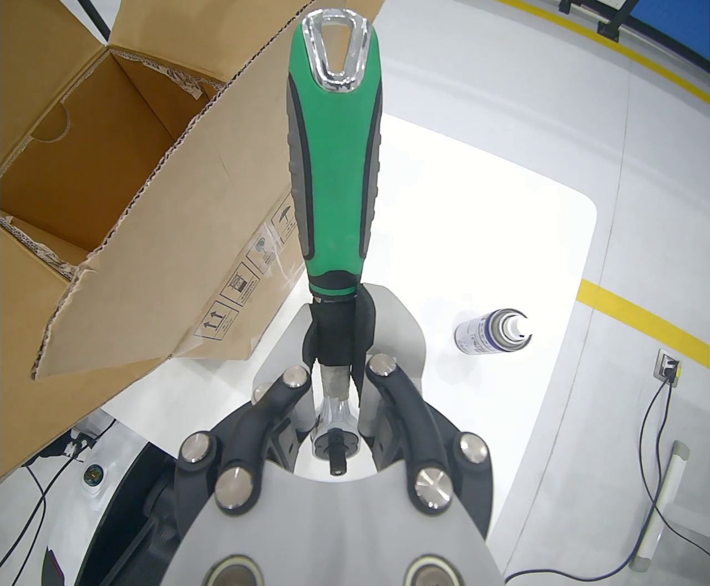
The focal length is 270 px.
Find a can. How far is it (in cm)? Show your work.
Location: (491, 333)
Edges: (486, 313), (496, 354)
Span in pixels = √((496 - 486)² + (354 - 313)²) = 42 px
Actual span ≈ 4.2 cm
Distance from the camera = focal length × actual span / span in pixels = 270 × 4.2 / 42 = 27.0 cm
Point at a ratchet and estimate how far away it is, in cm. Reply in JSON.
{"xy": [336, 166], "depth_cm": 8.0}
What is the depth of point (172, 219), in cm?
12.5
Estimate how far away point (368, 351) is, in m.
0.095
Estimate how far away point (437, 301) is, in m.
0.367
